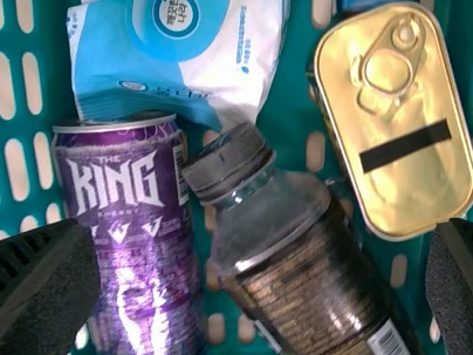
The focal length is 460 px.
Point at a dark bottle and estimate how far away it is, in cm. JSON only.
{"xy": [313, 306], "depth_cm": 19.6}
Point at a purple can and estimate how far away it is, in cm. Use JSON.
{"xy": [142, 270], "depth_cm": 20.2}
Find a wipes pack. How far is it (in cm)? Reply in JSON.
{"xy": [183, 13], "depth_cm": 18.3}
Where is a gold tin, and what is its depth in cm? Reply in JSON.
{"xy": [418, 181], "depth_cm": 20.7}
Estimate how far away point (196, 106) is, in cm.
21.2
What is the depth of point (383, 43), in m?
0.19
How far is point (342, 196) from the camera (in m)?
0.22
